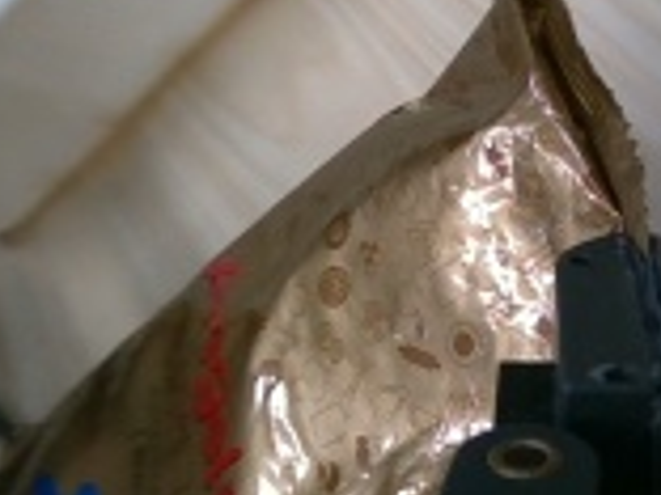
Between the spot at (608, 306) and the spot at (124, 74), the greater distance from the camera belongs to the spot at (124, 74).
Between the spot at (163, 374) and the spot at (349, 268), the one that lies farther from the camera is the spot at (163, 374).
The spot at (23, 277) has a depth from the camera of 0.280 m.
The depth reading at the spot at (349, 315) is 0.133 m.
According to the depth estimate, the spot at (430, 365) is 0.117 m from the camera.
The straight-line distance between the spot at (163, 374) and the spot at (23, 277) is 0.114 m.
